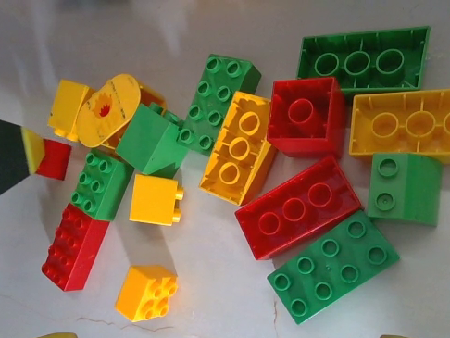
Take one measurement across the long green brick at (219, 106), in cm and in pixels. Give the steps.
Actual size: about 6.1 cm
Endpoints: (202, 152), (237, 60)
Apparent size = sqrt((237 - 202)^2 + (152 - 60)^2) = 98 px
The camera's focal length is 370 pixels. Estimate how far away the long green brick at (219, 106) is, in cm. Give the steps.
Depth = focal length * actual size / apparent size = 370 * 6.1 / 98 = 23.0 cm
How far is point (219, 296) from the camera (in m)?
0.241
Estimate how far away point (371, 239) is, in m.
0.182
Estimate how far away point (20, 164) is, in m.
0.262
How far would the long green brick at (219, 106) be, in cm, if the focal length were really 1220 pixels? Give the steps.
Depth = focal length * actual size / apparent size = 1220 * 6.1 / 98 = 75.9 cm
